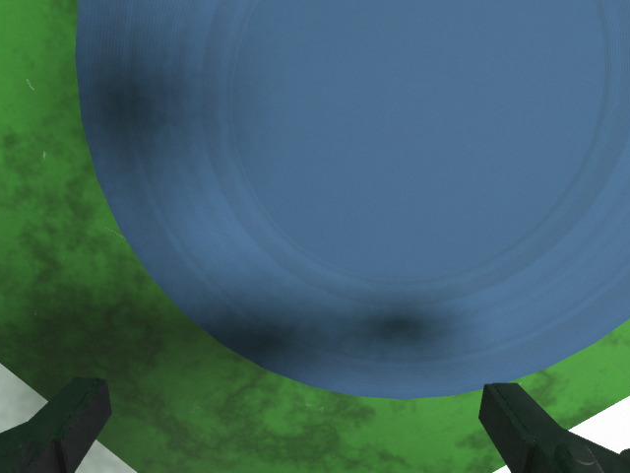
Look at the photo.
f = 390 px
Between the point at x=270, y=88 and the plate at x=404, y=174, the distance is 60 millimetres.
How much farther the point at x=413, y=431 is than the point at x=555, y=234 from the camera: 37 millimetres.
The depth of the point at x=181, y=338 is 177 millimetres.
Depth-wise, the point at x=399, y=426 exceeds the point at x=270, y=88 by 53 millimetres.
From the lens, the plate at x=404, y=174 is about 152 millimetres away.
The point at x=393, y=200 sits 155 millimetres from the camera.
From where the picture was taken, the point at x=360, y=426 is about 194 millimetres away.
